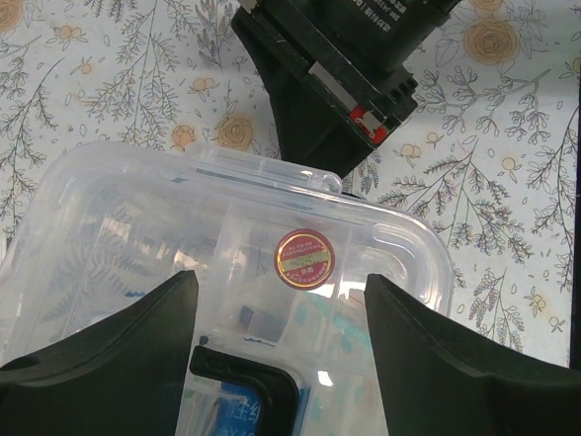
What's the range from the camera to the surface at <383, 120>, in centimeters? About 19.8 cm.
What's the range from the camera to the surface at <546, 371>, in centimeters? About 6.7 cm.
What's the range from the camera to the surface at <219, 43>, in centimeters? About 34.0 cm.
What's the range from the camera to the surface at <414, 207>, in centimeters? About 29.4 cm.
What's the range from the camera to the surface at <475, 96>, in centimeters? About 31.0 cm.
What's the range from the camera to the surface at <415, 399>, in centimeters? About 9.3 cm.
